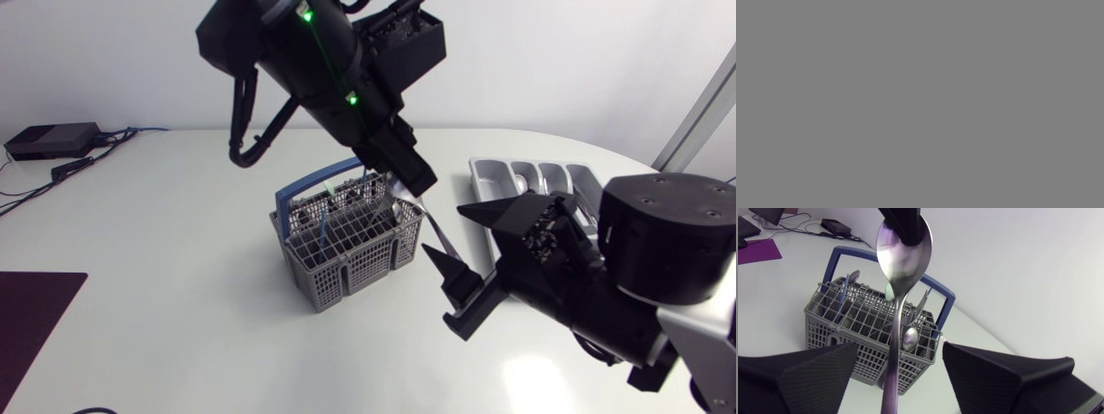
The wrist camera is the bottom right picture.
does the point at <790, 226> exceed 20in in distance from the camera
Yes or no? Yes.
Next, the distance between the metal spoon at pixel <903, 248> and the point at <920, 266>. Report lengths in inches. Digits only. 0.7
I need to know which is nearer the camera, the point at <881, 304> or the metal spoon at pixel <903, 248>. metal spoon at pixel <903, 248>
